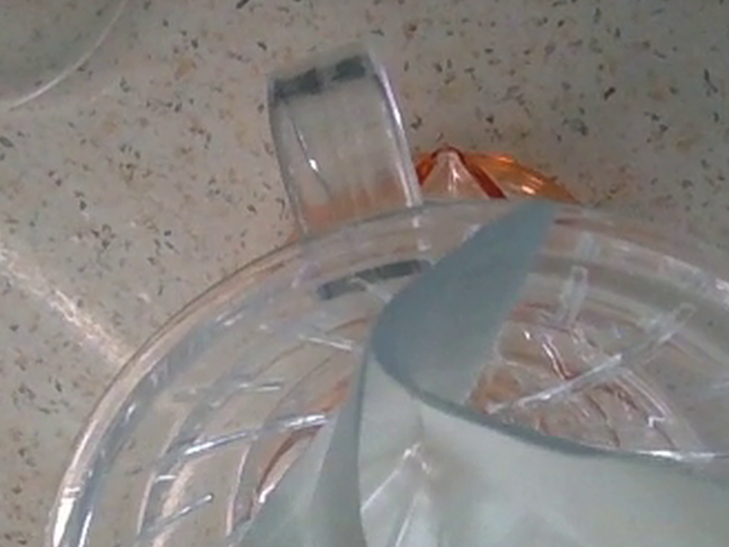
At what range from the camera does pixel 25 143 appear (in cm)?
25.9

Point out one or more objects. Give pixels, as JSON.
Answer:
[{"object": "clear ribbed dripper", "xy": [181, 441]}]

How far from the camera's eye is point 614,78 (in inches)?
9.57

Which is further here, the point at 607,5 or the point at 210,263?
the point at 210,263

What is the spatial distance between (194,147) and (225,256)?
0.108 feet

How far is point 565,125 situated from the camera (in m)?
0.246

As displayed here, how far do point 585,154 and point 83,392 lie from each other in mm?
167

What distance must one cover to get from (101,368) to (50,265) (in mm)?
35

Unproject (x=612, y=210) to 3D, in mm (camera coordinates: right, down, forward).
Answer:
(69, -17, 249)

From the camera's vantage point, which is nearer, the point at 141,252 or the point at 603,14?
the point at 603,14

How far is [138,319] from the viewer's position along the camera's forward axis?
0.264 m

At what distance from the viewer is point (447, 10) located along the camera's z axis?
24.4 cm

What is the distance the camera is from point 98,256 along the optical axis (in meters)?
0.263

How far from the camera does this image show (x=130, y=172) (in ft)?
0.846

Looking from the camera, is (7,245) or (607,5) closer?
(607,5)

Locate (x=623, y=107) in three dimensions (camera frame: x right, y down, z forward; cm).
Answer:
(7.1, -4.5, 24.4)

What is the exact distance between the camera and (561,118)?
246 millimetres

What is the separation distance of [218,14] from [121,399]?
17.7 cm
